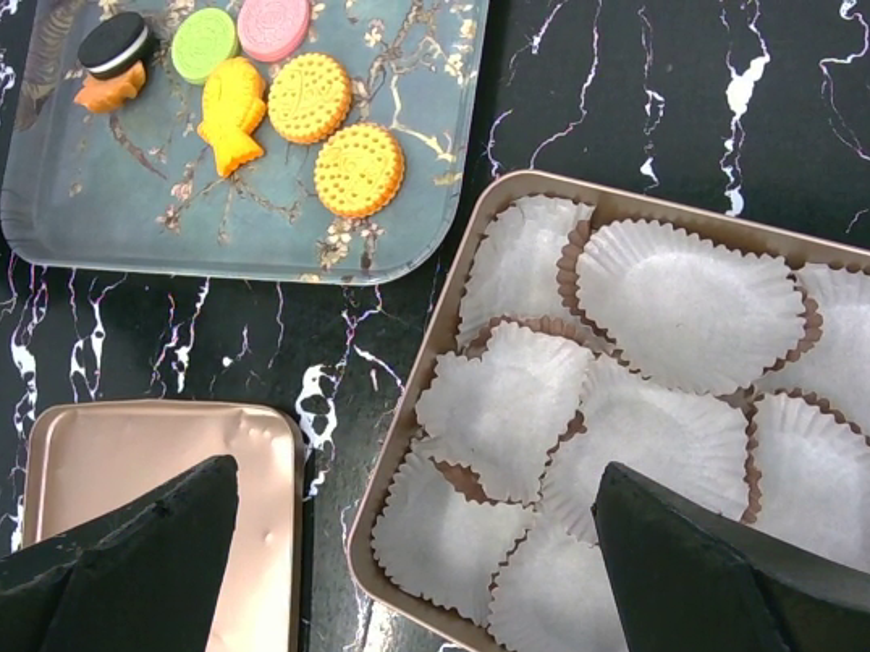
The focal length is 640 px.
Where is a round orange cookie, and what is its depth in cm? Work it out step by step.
Position in the image: (358, 173)
Opposite edges: (359, 123), (359, 215)
Apparent size = 215 − 123 = 92 px
Real size ≈ 4.9 cm
Depth = focal length × real size ÷ apparent size = 640 × 4.9 ÷ 92 = 34.1 cm
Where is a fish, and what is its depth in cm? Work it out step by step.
Position in the image: (233, 96)
Opposite edges: (227, 175), (236, 58)
Apparent size = √((236 − 227)² + (175 − 58)²) = 117 px
Real size ≈ 6.3 cm
Depth = focal length × real size ÷ apparent size = 640 × 6.3 ÷ 117 = 34.5 cm
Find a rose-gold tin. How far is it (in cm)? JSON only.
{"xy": [99, 453], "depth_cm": 37.5}
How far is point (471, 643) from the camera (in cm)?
24.9
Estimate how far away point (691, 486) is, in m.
0.251
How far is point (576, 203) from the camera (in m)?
0.267
